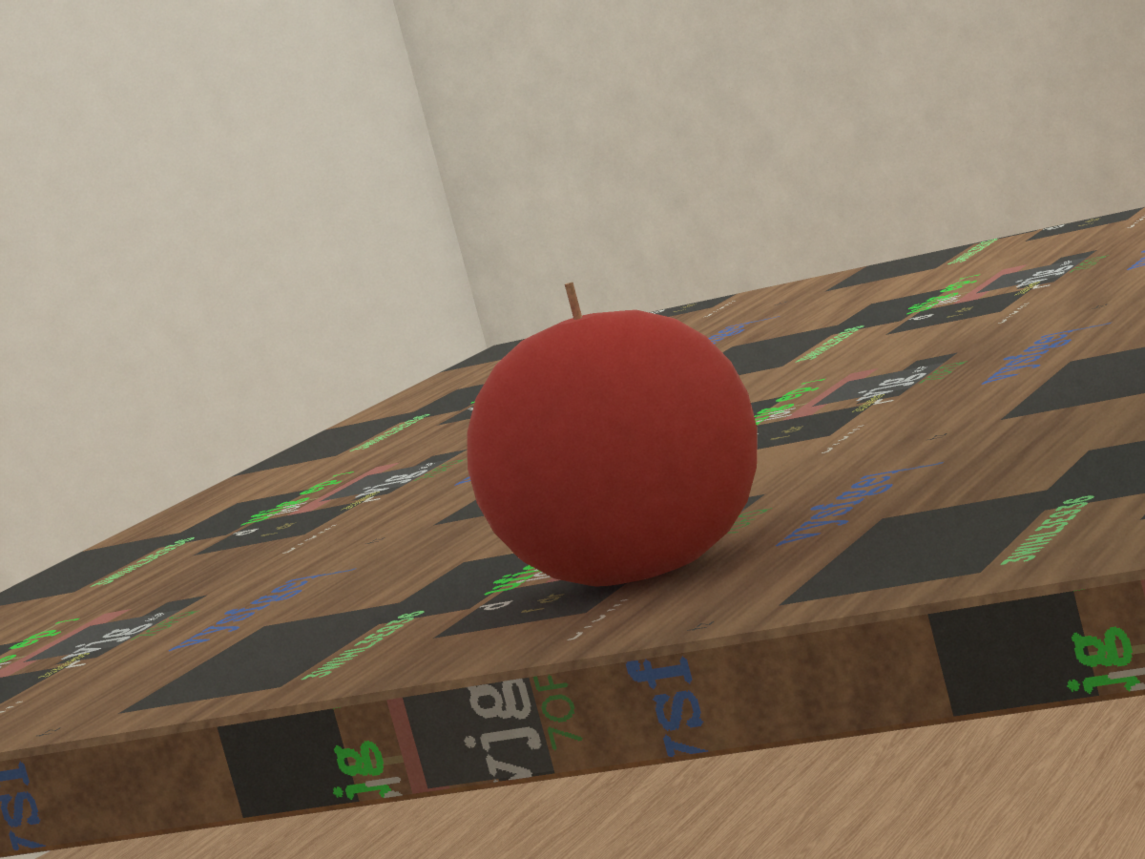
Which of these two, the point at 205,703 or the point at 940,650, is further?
the point at 205,703

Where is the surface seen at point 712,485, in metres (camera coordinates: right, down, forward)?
(0.038, 0.015, 0.851)

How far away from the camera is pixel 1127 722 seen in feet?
11.063

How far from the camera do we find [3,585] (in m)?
4.100

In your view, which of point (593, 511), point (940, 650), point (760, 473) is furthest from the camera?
point (760, 473)

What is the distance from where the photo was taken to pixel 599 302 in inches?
184.14

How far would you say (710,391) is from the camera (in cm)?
85.3

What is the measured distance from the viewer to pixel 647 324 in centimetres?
86.2

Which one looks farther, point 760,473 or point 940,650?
point 760,473

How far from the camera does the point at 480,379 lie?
1451 mm

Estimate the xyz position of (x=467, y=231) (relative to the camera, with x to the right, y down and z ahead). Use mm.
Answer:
(-161, -302, 4803)

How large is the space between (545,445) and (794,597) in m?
0.085

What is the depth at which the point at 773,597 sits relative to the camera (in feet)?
2.657

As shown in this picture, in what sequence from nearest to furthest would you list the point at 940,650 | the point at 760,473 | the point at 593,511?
the point at 940,650 < the point at 593,511 < the point at 760,473

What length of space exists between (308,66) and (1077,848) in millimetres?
2064

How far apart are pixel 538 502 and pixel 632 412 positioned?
0.035m

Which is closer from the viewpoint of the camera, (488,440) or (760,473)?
(488,440)

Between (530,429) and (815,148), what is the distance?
355.1 centimetres

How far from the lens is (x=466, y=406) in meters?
1.368

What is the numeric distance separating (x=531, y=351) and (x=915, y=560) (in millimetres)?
125

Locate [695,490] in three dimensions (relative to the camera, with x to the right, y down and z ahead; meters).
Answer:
(0.033, 0.016, 0.847)

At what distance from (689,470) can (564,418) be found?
3.6 centimetres

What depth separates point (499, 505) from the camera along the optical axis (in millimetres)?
858
